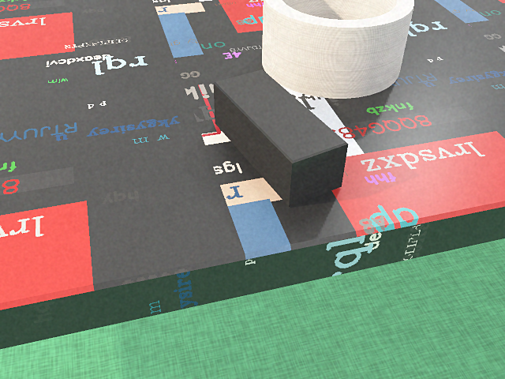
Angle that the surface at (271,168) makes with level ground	90°
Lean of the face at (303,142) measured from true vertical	90°
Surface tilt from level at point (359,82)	90°
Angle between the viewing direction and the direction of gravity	49°
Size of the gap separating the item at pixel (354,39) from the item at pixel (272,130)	32 millimeters
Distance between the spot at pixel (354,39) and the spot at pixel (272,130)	94 millimeters
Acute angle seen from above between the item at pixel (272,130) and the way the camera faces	30°
